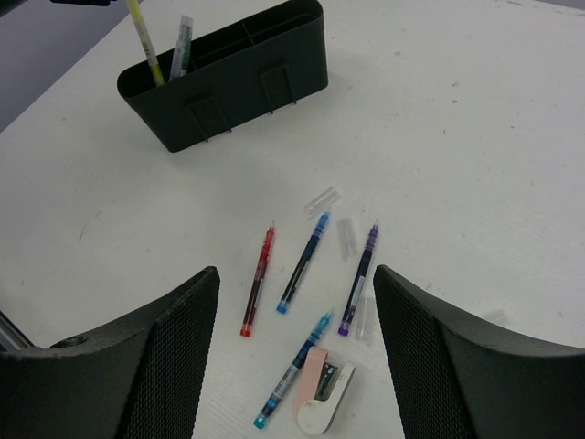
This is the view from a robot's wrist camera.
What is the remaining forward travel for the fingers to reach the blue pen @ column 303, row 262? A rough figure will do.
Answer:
12 centimeters more.
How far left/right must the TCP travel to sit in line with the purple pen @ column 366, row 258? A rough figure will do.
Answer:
Roughly 7 centimeters to the right.
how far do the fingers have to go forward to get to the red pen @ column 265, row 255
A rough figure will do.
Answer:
Estimated 13 centimeters.
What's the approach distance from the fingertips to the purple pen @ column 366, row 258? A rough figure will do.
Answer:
Roughly 12 centimeters.
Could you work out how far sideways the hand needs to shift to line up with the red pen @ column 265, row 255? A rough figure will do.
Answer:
For the red pen @ column 265, row 255: 3 centimeters to the left.
